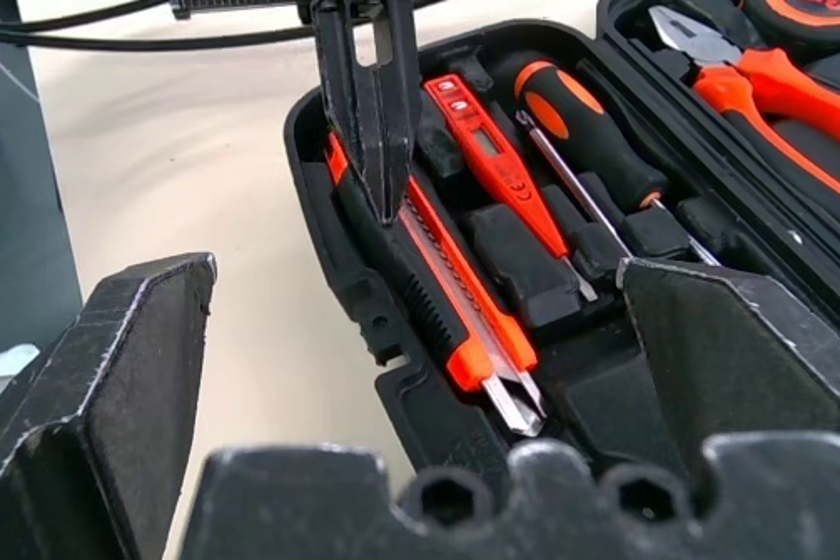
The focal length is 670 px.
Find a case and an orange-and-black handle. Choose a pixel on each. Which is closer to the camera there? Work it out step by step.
Case: pixel (725, 196), depth ≈ 23.1 cm
Orange-and-black handle: pixel (561, 104), depth ≈ 26.7 cm
Compare the depths: 23.1 < 26.7
Closer to the camera: case
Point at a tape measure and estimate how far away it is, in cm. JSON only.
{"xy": [807, 0], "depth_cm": 28.5}
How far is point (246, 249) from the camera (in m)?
0.274
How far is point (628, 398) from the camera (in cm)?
19.7
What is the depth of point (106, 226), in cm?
29.0
